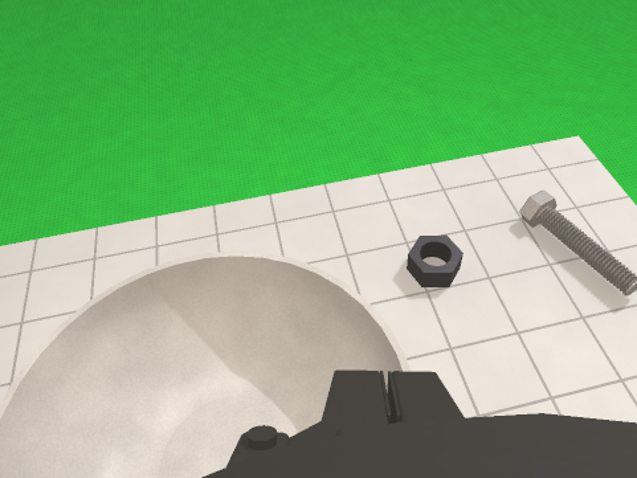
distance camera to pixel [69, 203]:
1594 millimetres
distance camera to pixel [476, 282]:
286 millimetres
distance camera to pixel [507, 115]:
1724 millimetres
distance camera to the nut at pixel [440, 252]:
295 millimetres
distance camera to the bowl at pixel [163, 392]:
249 millimetres
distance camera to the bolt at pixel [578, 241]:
283 millimetres
